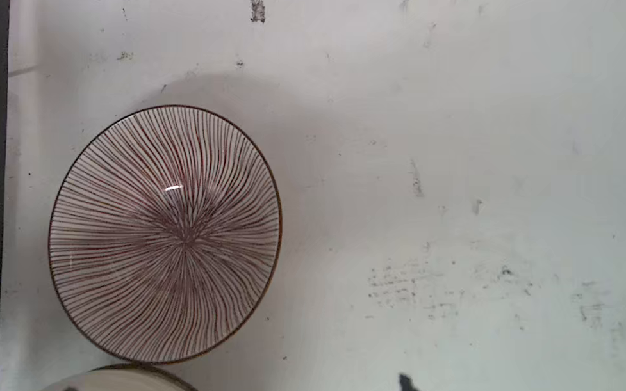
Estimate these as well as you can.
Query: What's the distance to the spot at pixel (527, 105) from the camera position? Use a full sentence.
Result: Measured from the camera, the spot at pixel (527, 105) is 10.5 inches away.
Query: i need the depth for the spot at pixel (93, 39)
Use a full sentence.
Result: The camera is separated from the spot at pixel (93, 39) by 11.2 inches.
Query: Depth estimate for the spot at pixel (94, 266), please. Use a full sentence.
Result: The z-distance from the camera to the spot at pixel (94, 266) is 8.3 inches.
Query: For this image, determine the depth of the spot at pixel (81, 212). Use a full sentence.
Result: The photo places the spot at pixel (81, 212) at a depth of 8.2 inches.
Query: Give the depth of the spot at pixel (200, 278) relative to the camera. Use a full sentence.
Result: The depth of the spot at pixel (200, 278) is 9.1 inches.
